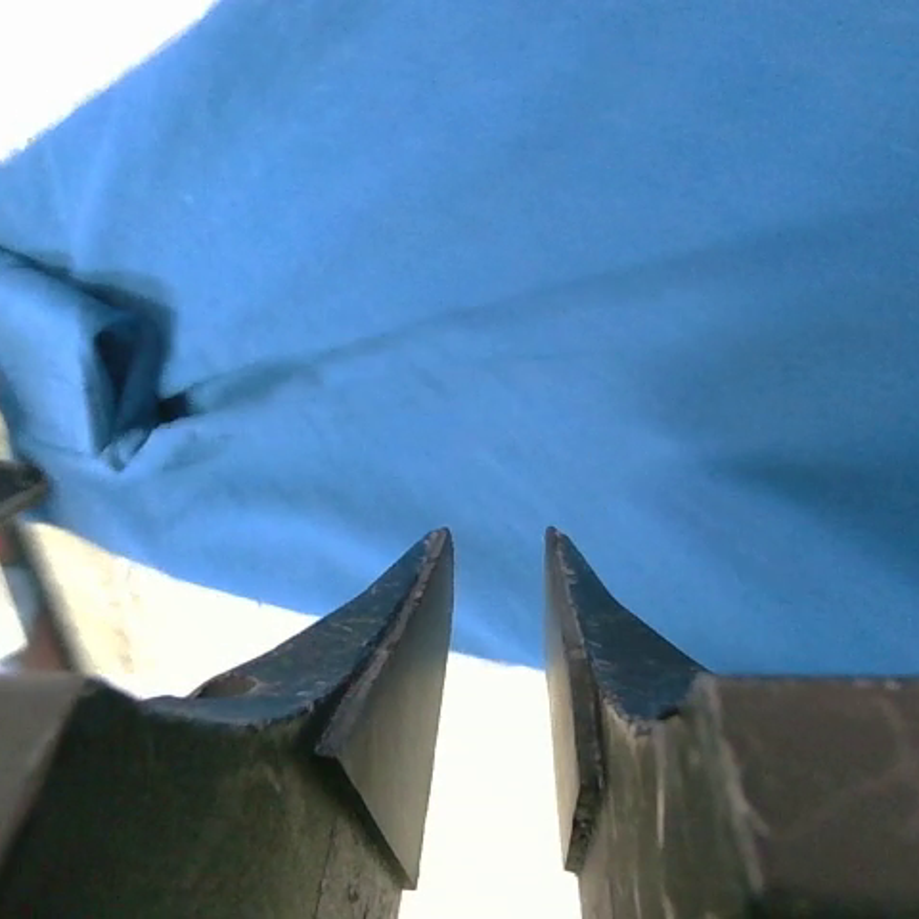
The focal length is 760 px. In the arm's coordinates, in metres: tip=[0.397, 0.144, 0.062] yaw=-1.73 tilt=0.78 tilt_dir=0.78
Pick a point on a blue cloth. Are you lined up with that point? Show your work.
Blue cloth: at (730, 291)
Going straight down, the gripper lands at: (628, 463)
Error right in the image ≈ 0.023 m
Error up in the image ≈ 0.045 m
Image right, in the arm's axes = (cos(yaw), sin(yaw)) = (cos(-1.73), sin(-1.73)) = (-0.159, -0.987)
Image up, in the arm's axes = (-sin(yaw), cos(yaw)) = (0.987, -0.159)
Move = error right * image right + error up * image up = 0.023 * (-0.159, -0.987) + 0.045 * (0.987, -0.159) = (0.041, -0.030) m
Goal = tip + move = (0.397, 0.144) + (0.041, -0.030) = (0.438, 0.114) m
Distance to move = sqrt(0.041^2 + (-0.030)^2) = 0.051 m
Lined up (within 0.02 m)? 0.051 >= 0.02, so no
